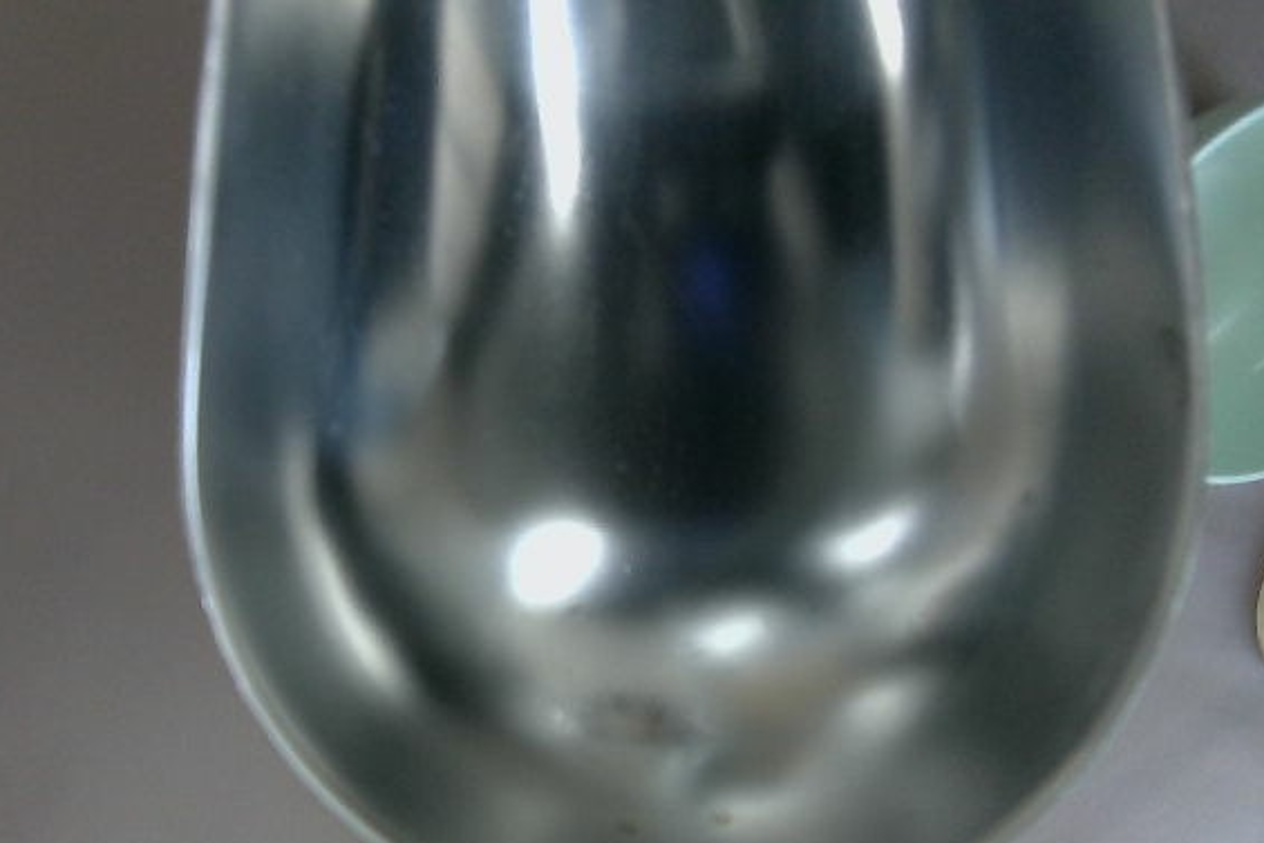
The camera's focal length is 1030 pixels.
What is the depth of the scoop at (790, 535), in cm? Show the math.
Actual size ~ 13.2 cm
Endpoints: (191, 535), (1186, 535)
Size in the image = 1186 - 191 = 995 px
Depth = focal length * actual size / size in the image = 1030 * 13.2 / 995 = 13.7 cm
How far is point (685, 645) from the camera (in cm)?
13.2
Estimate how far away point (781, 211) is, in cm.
14.3
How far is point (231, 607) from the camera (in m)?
0.134
